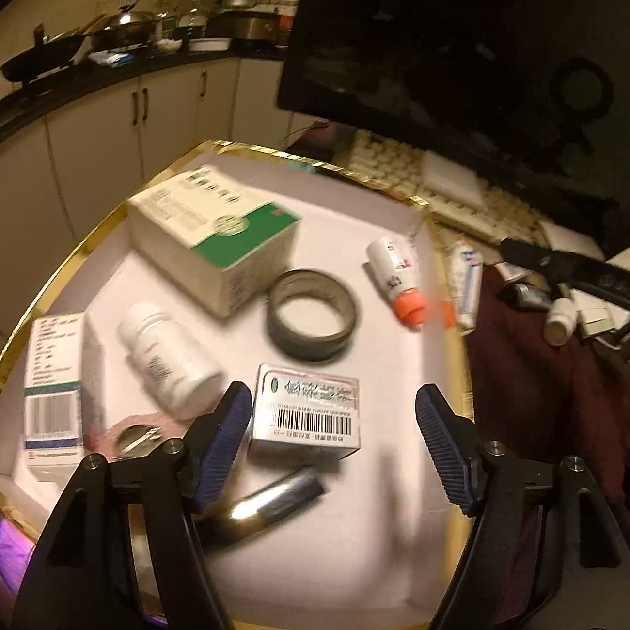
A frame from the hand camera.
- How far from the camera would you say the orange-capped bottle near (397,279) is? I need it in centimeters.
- 21.2 centimeters or so.
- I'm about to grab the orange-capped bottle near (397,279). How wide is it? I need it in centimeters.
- Close to 3.1 centimeters.
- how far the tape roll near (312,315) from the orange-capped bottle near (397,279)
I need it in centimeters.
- I get 6.8 centimeters.
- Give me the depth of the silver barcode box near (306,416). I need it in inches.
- I'd say 4.6 inches.
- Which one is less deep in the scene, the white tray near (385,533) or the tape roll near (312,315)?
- The white tray is closer.
